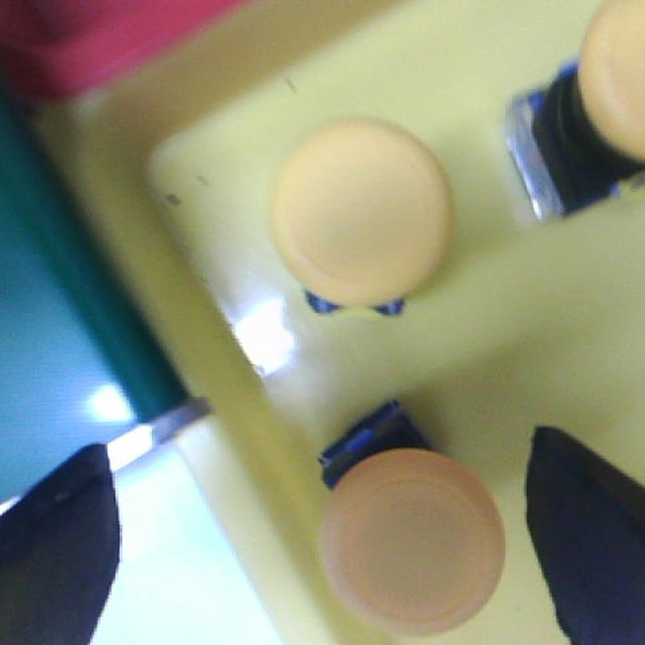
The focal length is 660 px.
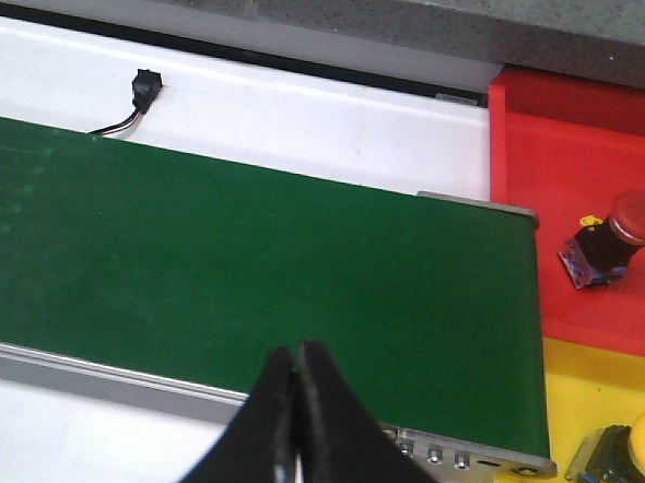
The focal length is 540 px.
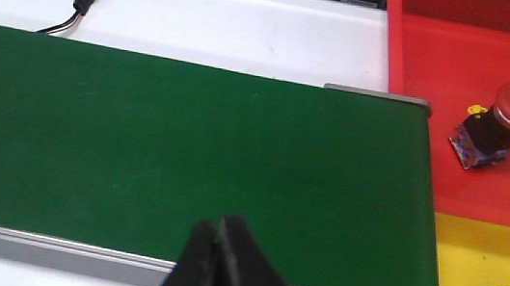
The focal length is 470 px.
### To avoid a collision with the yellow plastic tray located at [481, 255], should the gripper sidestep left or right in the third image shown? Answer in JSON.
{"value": "left"}

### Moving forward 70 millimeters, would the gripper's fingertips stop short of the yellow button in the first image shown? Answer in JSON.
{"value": false}

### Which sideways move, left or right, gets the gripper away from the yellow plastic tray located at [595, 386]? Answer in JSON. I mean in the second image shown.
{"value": "left"}

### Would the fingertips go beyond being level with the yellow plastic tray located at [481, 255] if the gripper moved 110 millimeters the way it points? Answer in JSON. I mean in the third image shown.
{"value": false}

